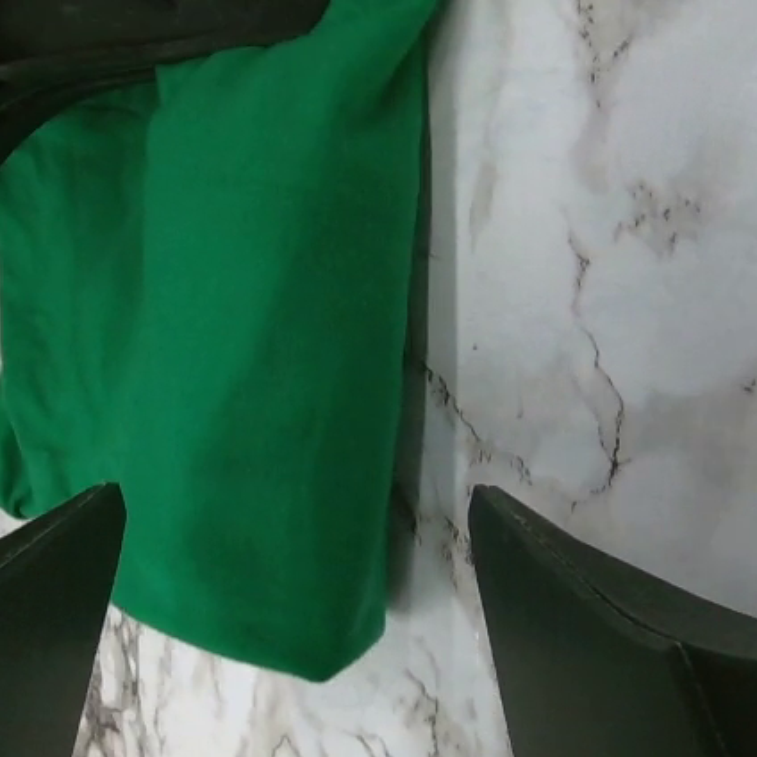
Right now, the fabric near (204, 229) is 6.6 cm from the gripper tips.
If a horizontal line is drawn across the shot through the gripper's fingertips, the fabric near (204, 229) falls above it.
